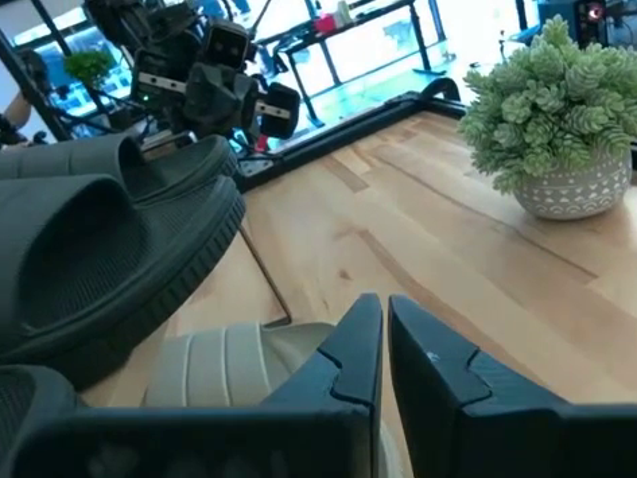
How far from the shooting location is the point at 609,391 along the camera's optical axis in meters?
0.22

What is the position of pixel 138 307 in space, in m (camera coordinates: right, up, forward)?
(-0.055, -0.021, 0.138)

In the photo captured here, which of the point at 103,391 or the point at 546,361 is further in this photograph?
the point at 546,361

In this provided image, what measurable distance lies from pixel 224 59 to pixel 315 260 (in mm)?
259

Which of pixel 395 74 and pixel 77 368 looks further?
pixel 395 74

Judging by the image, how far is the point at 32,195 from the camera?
16.4cm

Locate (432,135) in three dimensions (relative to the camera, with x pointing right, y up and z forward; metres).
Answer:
(0.170, 0.154, 0.638)

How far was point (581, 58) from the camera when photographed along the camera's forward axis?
0.29 metres

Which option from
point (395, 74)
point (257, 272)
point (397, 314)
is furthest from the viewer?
point (395, 74)

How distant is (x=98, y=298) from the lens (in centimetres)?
14.0

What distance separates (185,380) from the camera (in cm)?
27.5

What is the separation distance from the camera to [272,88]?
533mm

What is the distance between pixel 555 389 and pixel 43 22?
3924 millimetres

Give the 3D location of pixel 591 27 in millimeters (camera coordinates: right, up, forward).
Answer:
(2021, 1565, 3055)

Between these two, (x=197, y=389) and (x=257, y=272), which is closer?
(x=197, y=389)

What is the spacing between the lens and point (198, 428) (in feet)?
0.11

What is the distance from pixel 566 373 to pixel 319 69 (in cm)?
412.1

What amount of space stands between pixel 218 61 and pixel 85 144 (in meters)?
0.33

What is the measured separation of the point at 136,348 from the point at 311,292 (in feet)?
0.87

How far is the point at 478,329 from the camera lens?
0.962 feet

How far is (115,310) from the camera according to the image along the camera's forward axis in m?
0.14

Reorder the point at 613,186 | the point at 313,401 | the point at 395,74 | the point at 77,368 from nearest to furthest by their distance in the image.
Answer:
1. the point at 313,401
2. the point at 77,368
3. the point at 613,186
4. the point at 395,74

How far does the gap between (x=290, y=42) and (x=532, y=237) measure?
3.89m
